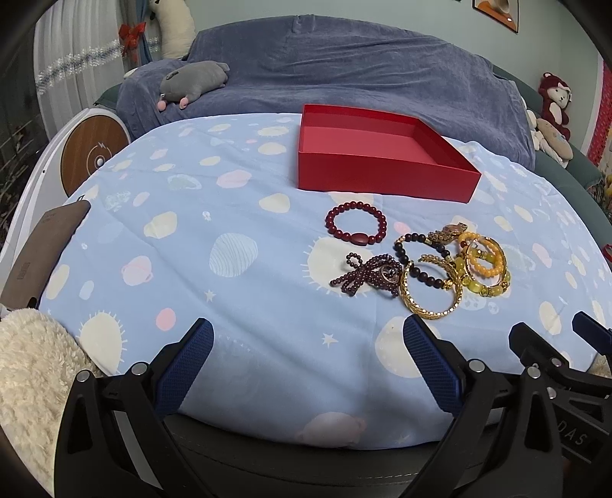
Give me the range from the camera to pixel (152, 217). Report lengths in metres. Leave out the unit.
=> 0.234
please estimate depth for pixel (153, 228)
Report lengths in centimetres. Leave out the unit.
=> 22.1
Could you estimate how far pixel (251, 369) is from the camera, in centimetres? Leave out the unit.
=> 13.6
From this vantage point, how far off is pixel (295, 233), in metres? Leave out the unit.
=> 0.220
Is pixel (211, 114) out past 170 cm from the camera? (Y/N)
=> N
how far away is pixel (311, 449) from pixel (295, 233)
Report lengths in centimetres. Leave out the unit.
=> 18.0
